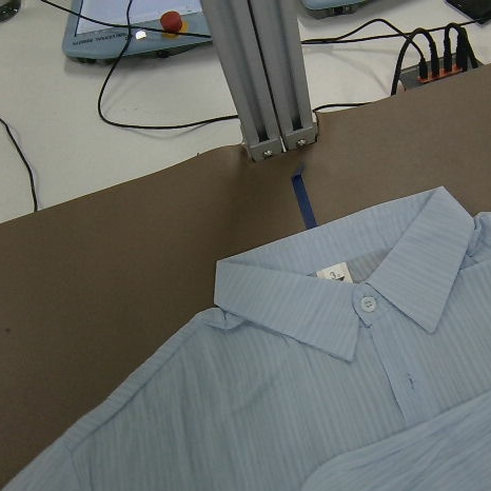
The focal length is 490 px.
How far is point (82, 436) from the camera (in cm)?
36.8
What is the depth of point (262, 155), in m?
0.45
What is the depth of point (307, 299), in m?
0.39
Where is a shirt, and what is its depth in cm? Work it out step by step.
Position in the image: (305, 369)
Edge pixels: (253, 250), (363, 445)
Apparent span = √((363 − 253)² + (445 − 250)²) = 224 px
True span ≈ 17.9 cm
Distance = focal length × true span ÷ apparent span = 490 × 17.9 ÷ 224 = 39.2 cm
